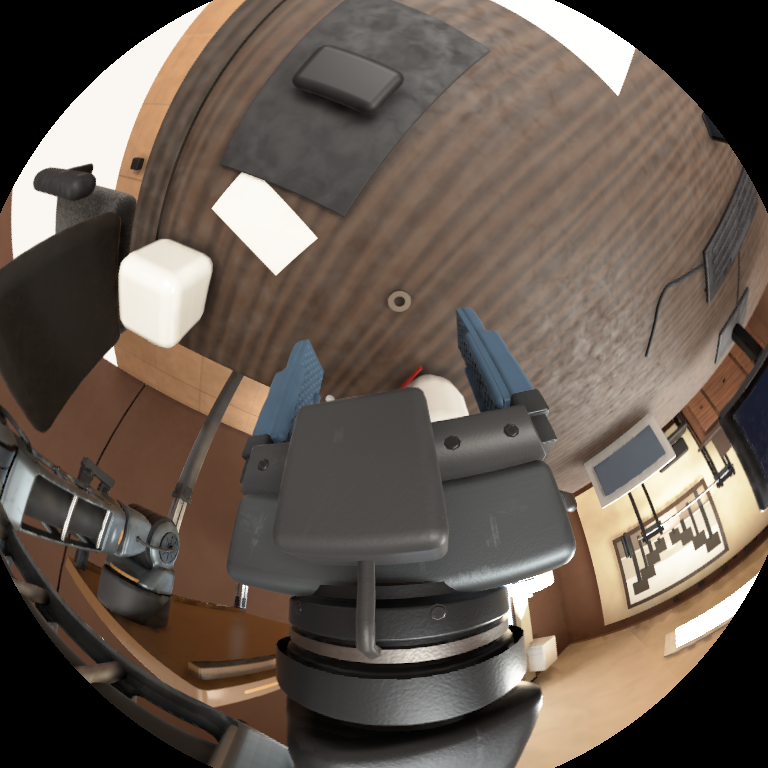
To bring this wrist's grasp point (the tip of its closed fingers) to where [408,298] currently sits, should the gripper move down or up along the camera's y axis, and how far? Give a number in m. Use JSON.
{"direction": "up", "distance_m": 0.121}

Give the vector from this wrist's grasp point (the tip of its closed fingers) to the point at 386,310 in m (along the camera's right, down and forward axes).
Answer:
(0.004, -0.105, 0.286)

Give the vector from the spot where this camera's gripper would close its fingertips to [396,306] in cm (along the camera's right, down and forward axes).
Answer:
(2.1, -10.9, 27.2)

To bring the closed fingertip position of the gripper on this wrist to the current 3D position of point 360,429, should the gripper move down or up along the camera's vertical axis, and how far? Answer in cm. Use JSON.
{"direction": "down", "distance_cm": 3.6}

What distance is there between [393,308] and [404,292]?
36 mm

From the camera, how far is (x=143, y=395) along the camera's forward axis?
1.465m

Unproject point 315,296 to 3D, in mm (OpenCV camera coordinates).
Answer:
(-121, -154, 418)

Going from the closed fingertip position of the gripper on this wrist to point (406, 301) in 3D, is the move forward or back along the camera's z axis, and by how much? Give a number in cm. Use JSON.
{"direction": "forward", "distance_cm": 26.6}

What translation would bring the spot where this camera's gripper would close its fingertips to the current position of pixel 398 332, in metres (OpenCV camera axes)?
(0.027, -0.071, 0.318)

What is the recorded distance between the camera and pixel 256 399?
5.476 feet

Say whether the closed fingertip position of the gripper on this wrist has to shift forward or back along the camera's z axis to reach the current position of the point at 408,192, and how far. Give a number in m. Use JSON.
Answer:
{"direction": "forward", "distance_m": 0.146}

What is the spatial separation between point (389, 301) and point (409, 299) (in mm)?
35

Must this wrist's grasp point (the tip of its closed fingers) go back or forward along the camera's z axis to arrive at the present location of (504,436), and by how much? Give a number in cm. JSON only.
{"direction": "back", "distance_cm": 9.1}

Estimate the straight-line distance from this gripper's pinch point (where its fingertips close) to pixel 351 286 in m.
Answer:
0.294

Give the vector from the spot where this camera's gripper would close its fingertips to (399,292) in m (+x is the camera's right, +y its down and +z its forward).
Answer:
(0.026, -0.129, 0.254)

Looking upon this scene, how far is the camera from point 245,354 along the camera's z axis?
0.495 m

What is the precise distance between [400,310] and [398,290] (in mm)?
38

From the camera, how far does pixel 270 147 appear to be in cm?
22.8

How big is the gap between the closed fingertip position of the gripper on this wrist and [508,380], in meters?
0.085

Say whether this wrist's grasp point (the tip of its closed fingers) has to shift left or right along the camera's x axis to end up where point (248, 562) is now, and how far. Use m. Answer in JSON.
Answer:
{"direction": "left", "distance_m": 0.037}
